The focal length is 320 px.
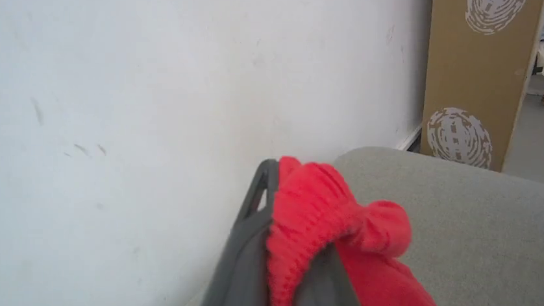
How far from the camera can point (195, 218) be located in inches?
19.72

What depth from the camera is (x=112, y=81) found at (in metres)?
0.358

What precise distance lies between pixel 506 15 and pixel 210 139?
677mm

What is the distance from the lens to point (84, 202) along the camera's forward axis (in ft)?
1.246

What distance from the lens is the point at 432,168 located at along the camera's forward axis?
512mm

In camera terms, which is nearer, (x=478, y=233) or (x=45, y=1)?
(x=45, y=1)

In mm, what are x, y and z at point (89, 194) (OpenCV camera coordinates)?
(-207, 46, 381)

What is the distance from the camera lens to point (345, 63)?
2.154 ft

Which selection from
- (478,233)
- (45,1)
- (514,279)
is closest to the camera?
(45,1)

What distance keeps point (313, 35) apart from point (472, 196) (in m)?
0.362

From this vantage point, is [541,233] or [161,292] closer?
[541,233]

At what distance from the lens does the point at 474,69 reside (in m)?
0.760

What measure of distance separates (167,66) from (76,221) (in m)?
0.206

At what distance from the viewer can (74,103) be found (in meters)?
0.339

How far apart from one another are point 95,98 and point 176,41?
0.376 ft

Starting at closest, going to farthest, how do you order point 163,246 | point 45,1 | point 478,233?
1. point 45,1
2. point 478,233
3. point 163,246

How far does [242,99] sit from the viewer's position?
49.1 centimetres

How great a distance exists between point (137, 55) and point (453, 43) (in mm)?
737

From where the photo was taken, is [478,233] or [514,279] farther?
[478,233]

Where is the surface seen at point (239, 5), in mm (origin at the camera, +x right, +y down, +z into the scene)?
(-47, -206, 435)

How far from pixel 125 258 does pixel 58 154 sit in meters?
0.169

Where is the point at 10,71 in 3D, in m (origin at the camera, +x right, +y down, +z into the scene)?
(-0.240, -0.075, 0.295)

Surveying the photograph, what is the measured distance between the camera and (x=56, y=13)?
0.303 meters
